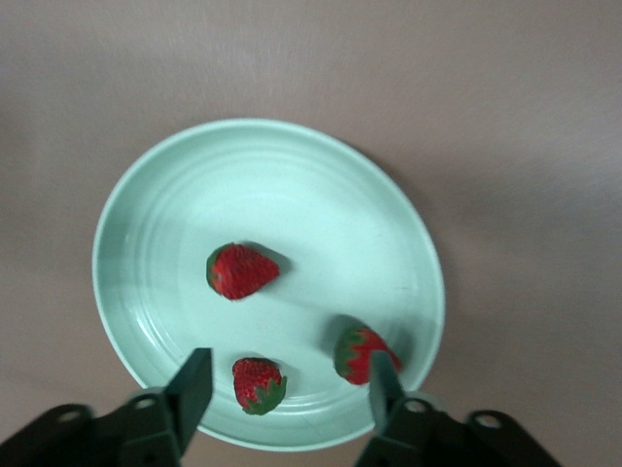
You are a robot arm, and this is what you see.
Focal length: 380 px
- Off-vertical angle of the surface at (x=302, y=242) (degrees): 89
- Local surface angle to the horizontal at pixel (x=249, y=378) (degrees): 48
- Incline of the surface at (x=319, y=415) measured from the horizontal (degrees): 27
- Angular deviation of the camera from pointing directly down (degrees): 18
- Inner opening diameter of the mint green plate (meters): 0.188
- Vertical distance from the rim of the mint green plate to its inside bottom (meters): 0.018
